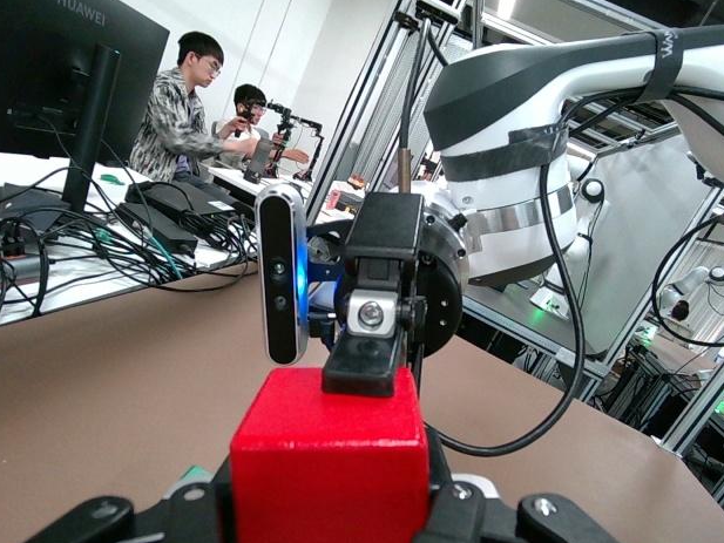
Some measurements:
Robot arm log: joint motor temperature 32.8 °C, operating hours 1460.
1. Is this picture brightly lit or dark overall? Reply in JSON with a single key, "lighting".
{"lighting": "bright"}
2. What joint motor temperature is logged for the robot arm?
32.8 °C
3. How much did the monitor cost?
I can't tell the monitor's price from a photo.
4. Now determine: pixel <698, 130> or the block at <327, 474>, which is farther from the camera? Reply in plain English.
That's pixel <698, 130>.
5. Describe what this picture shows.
A red block is held at a gripper in front of a white and black robot arm, with two people, a monitor and tangled cables in the background of a workspace.
